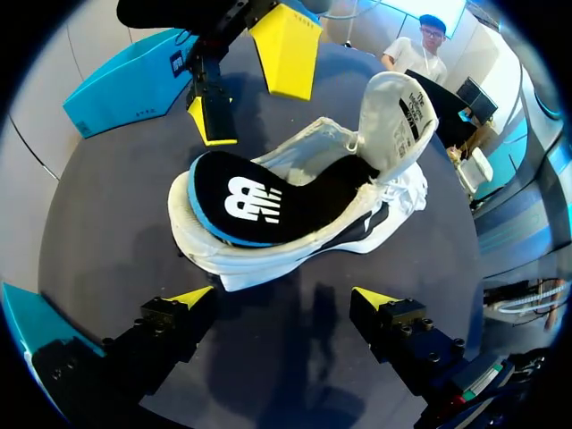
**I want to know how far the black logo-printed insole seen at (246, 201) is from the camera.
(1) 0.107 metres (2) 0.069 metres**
1

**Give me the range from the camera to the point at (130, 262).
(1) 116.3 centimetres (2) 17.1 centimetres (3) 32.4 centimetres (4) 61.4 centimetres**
2

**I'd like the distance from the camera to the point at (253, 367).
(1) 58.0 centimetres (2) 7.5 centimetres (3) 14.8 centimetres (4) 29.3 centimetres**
3

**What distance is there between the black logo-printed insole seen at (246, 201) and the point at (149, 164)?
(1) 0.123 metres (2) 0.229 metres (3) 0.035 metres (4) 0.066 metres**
2

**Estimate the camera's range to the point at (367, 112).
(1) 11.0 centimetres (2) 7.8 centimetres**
1

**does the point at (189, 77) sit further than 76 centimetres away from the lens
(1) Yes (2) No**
2

